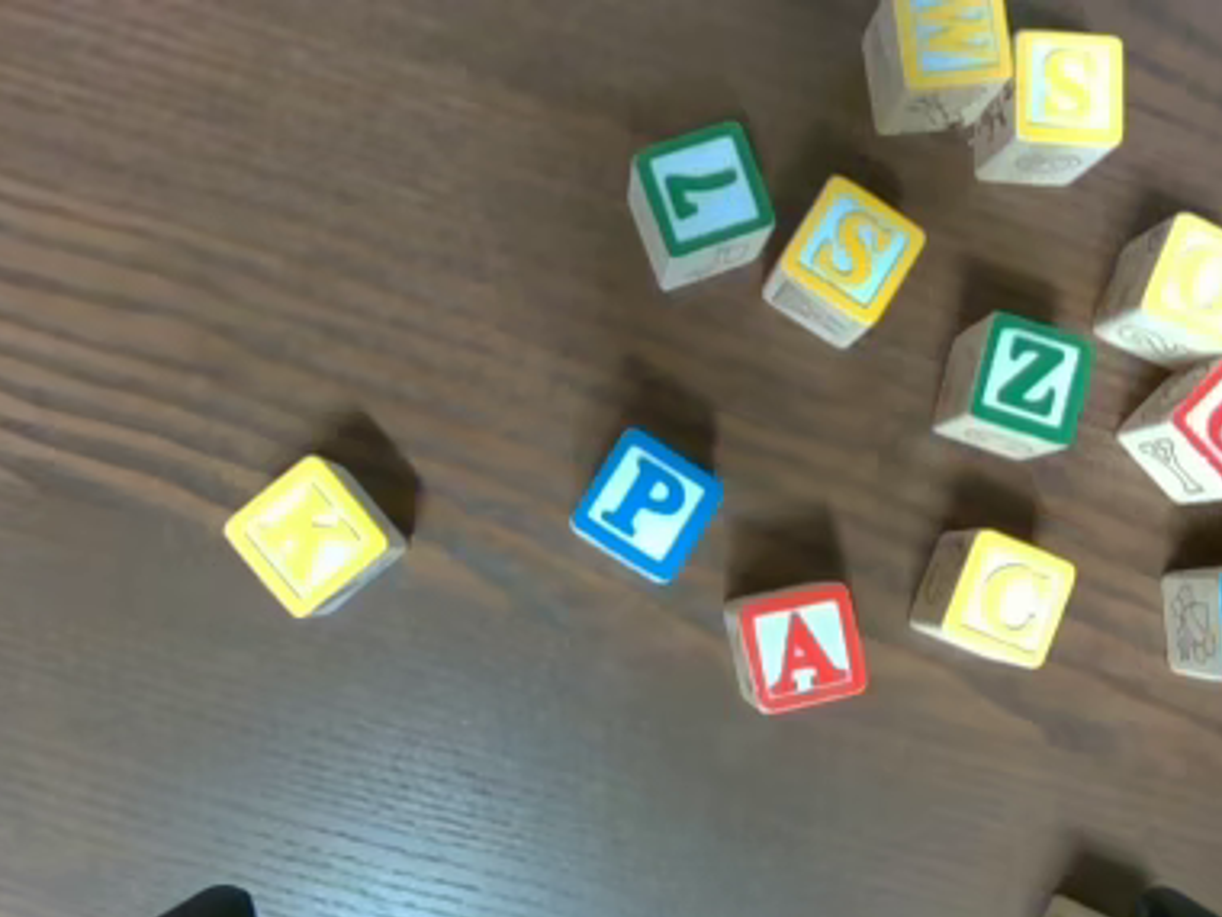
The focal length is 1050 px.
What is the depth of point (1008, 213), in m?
0.31
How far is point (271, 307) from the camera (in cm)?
28.9
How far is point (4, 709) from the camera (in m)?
0.28
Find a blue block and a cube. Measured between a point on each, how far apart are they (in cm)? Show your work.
Blue block: pixel (654, 497), depth ≈ 26.8 cm
Cube: pixel (310, 532), depth ≈ 26.0 cm
Difference across the image ≈ 8.6 cm
Depth difference = 26.8 - 26.0 = 0.8 cm
Straight-line distance = √(difference across the image² + depth difference²) = √(8.6² + 0.8²) = 8.6 cm
